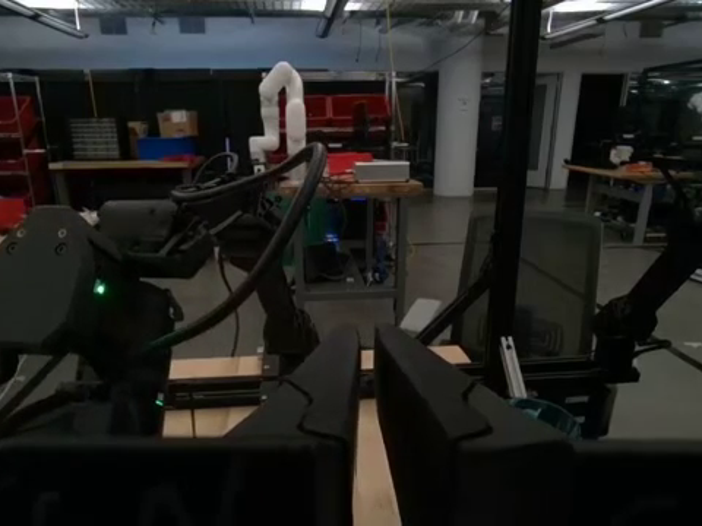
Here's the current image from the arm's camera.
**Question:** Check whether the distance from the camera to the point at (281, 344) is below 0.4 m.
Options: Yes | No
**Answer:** No

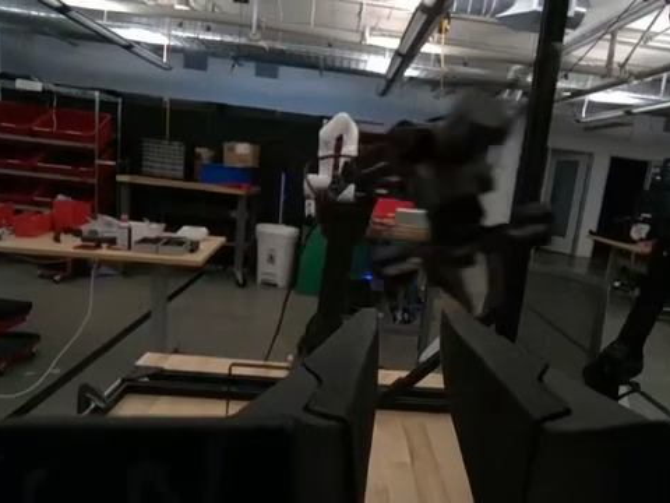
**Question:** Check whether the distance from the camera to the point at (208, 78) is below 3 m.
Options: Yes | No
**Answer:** No

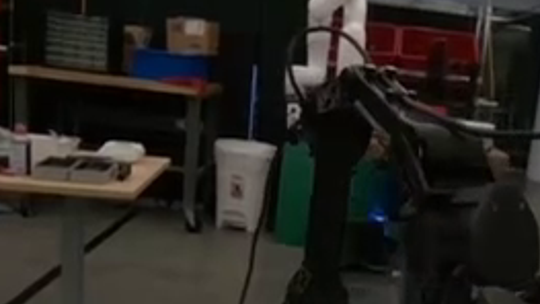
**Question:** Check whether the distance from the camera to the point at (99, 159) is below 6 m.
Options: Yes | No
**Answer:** Yes

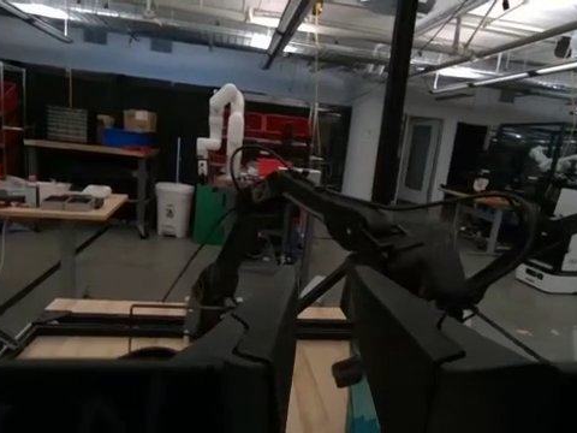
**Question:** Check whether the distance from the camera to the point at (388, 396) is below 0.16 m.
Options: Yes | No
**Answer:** Yes

